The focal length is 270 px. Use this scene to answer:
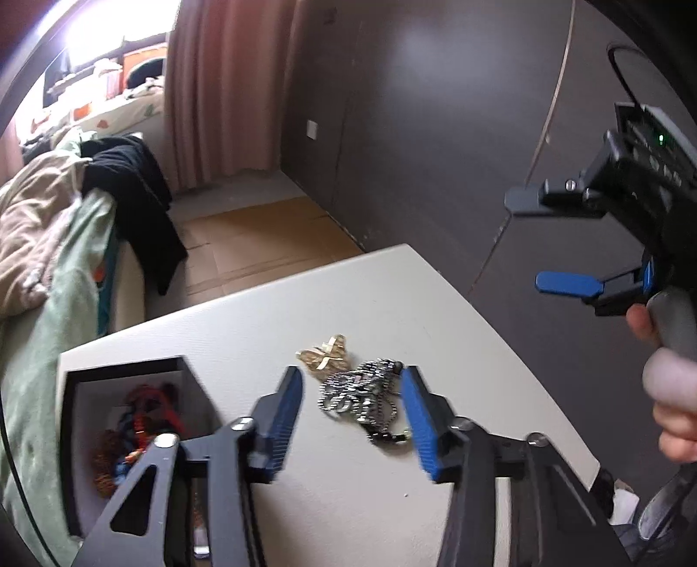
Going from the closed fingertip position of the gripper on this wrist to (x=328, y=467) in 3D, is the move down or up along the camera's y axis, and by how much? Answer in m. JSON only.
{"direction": "down", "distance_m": 0.073}

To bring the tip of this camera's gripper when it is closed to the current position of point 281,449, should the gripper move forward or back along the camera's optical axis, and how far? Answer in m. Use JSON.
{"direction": "back", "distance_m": 0.057}

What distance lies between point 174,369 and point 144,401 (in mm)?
38

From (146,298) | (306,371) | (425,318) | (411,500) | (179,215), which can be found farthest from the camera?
(179,215)

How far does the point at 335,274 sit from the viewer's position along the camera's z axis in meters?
0.28

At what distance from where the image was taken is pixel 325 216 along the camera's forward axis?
46.33 inches

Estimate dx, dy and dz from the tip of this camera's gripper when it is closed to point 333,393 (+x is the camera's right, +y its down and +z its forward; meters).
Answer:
(-0.012, 0.031, 0.059)

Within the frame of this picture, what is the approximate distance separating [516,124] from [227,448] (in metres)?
0.65

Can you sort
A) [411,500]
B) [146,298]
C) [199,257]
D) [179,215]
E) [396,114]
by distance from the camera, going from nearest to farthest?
[411,500]
[396,114]
[146,298]
[199,257]
[179,215]

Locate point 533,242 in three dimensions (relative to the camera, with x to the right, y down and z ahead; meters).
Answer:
(0.386, -0.129, 0.460)

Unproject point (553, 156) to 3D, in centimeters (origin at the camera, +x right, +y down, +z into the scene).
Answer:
(39.4, -28.6, 35.0)

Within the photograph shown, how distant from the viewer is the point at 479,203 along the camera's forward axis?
1.798 ft

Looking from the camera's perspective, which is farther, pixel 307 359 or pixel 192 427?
pixel 307 359

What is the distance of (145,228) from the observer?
0.60 meters

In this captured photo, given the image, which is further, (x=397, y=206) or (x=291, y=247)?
(x=291, y=247)

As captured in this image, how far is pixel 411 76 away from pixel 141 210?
33.63 inches

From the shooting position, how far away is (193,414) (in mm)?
123

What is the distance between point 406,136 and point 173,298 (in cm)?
88.7

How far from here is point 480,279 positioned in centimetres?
61.7

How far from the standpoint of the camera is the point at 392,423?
180 millimetres

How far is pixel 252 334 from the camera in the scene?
0.21 metres

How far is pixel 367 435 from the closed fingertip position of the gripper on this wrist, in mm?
72

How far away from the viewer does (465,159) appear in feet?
1.75

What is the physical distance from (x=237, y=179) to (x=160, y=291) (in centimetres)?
93.7

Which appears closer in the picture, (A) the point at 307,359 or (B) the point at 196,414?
(B) the point at 196,414

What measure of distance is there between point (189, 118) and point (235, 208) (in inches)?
22.22

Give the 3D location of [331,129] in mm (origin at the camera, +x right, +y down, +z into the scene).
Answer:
(-78, -716, 939)
